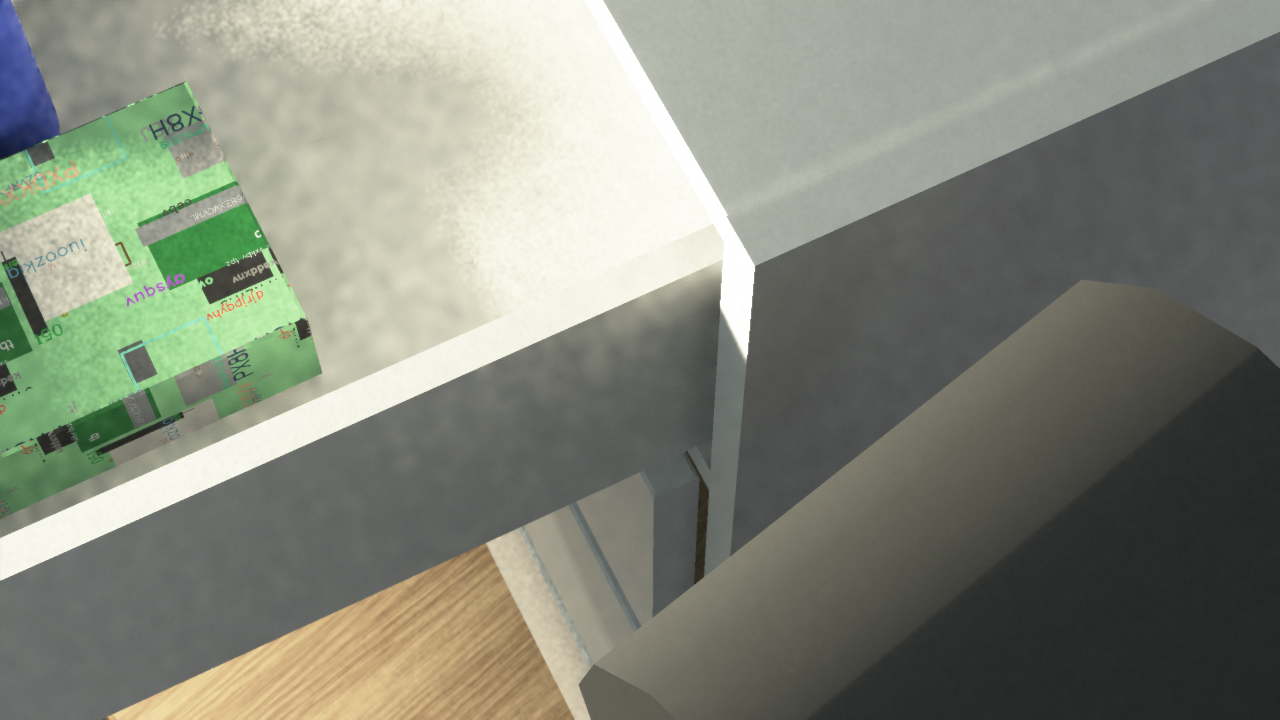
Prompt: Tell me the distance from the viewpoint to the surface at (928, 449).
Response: The camera is 413mm from the surface at (928, 449).

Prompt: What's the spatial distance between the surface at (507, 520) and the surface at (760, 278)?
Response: About 122mm.

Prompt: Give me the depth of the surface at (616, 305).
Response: It's roughly 501mm from the lens.

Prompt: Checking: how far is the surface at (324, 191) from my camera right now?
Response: The camera is 611mm from the surface at (324, 191).

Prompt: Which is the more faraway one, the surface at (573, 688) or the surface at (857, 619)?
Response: The surface at (573, 688) sits farther back.

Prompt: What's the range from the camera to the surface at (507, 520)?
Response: Roughly 570mm from the viewpoint.

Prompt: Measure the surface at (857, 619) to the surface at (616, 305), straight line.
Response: That's roughly 128mm.

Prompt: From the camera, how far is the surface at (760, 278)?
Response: 472mm from the camera.

